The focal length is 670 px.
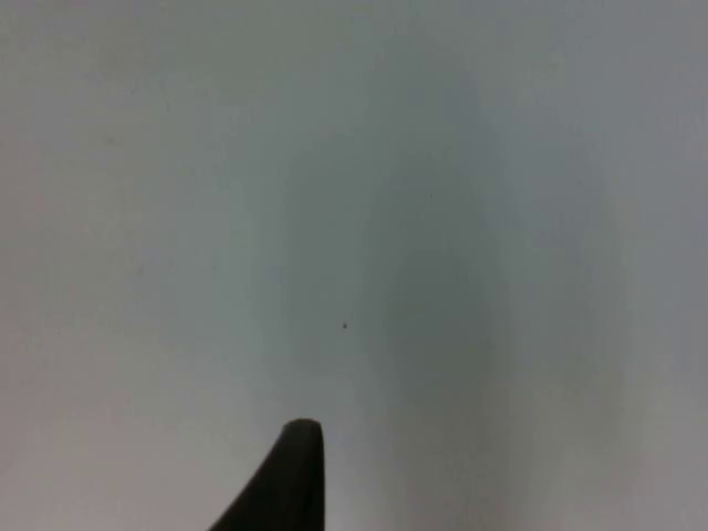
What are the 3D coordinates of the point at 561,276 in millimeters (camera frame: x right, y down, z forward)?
(106, -5, 344)

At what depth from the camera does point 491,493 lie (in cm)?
32.0

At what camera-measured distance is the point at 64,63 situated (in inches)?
15.15

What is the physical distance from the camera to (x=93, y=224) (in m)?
0.361

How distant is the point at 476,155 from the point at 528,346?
0.346 feet

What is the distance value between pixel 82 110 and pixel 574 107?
269 millimetres

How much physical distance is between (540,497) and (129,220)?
0.250 meters

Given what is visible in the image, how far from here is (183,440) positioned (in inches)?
13.08

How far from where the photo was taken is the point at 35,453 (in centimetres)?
33.4

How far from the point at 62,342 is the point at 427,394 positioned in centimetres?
18.7

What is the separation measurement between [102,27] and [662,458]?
37.5 centimetres

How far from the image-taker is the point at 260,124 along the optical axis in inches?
14.59

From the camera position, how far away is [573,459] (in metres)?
0.322

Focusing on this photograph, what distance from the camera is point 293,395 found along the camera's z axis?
0.335m

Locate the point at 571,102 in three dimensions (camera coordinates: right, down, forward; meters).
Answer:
(0.118, -0.099, 0.366)

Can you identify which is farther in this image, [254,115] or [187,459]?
[254,115]

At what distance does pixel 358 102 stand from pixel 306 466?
30.1 cm

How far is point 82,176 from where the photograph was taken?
36.8cm

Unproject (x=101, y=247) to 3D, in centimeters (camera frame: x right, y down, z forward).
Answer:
(-13.3, -2.0, 35.8)

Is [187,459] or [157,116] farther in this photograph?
[157,116]

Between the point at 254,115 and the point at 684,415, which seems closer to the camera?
the point at 684,415
